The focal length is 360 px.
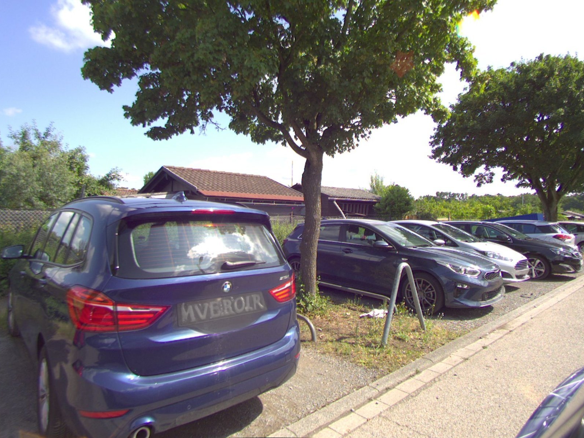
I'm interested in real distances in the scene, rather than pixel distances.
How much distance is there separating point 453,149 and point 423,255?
13.7 metres

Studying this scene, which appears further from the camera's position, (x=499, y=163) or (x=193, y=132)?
(x=499, y=163)

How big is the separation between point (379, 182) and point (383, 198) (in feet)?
115

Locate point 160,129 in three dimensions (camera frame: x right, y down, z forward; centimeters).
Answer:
(-198, -130, 535)

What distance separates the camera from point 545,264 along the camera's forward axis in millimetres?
9423

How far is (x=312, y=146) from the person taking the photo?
541cm

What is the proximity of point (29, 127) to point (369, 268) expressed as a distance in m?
16.4

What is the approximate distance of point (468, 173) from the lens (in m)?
19.0

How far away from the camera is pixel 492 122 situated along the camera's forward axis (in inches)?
561

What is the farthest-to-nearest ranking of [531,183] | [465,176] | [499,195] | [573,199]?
[499,195], [465,176], [531,183], [573,199]

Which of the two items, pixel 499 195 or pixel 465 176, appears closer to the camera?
pixel 465 176

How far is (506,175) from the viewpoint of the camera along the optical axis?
20009mm

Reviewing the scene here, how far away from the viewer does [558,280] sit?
9238 mm

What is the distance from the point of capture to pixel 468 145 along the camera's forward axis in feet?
60.4

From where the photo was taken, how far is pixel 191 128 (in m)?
5.76

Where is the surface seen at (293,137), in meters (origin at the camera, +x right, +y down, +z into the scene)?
(0.01, -1.20, 5.56)

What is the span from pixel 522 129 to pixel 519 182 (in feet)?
15.2

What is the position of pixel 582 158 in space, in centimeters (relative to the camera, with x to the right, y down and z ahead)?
(1184, -236, 1549)

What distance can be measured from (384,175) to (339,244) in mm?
48560

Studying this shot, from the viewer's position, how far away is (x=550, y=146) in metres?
14.8

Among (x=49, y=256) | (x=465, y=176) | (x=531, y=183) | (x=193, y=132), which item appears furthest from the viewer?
(x=465, y=176)

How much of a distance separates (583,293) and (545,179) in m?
9.54
